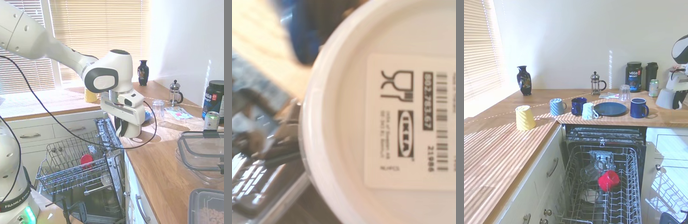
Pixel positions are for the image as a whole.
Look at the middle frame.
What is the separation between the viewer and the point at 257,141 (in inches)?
13.93

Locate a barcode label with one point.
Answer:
[414, 121]

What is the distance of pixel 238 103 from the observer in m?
0.34

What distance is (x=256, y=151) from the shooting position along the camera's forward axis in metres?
0.35

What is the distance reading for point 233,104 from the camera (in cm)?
34.0

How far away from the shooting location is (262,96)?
0.36m

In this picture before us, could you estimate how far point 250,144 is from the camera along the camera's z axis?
35.5cm

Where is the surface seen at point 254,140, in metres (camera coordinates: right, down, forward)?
(-0.114, 0.037, 0.354)

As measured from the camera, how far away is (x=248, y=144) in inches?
13.96

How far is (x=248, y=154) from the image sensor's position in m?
0.35
